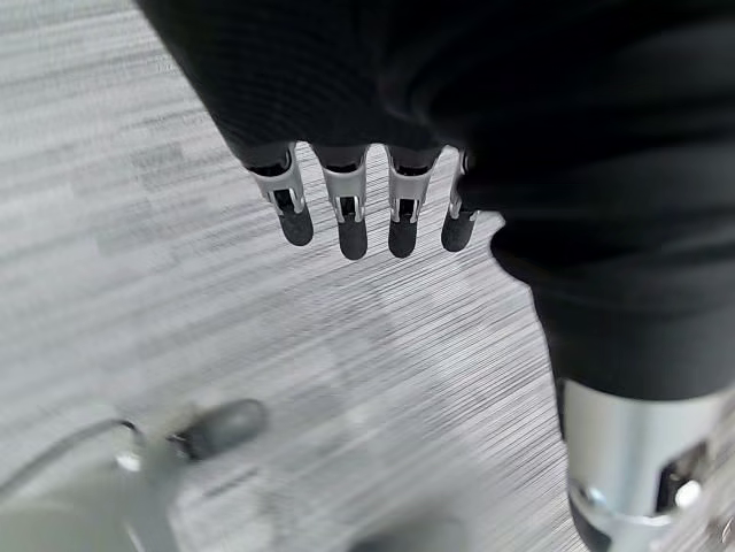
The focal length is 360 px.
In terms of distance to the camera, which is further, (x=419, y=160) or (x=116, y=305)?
(x=116, y=305)

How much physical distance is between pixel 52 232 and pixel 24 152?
0.119 m

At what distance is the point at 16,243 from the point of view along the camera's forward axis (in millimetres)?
475

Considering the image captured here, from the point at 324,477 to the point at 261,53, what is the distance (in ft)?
1.790

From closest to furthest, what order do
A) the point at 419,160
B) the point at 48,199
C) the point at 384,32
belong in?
the point at 384,32 < the point at 419,160 < the point at 48,199

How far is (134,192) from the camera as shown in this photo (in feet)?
1.668

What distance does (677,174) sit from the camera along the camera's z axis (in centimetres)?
4.8

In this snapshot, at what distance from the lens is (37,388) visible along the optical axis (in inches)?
18.03

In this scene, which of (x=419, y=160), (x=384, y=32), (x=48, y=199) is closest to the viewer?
(x=384, y=32)

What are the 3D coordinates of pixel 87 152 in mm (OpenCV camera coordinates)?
(-401, -201, 502)

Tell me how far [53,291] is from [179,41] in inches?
22.58

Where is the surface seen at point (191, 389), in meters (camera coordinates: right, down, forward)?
(-0.252, 0.127, 0.493)

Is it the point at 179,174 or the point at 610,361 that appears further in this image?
the point at 179,174

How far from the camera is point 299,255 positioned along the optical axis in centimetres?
54.5

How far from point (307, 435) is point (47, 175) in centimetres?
50.6

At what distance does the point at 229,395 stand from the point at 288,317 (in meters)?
0.133

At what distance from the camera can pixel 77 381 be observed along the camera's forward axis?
0.468 metres

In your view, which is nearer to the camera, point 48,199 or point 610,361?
point 610,361

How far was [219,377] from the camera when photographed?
50.3 centimetres

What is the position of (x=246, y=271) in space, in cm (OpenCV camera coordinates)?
(-18.9, -3.6, 52.6)

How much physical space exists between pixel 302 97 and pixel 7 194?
0.637 m

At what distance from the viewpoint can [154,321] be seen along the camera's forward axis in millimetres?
496

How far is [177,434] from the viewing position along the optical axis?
1.563ft
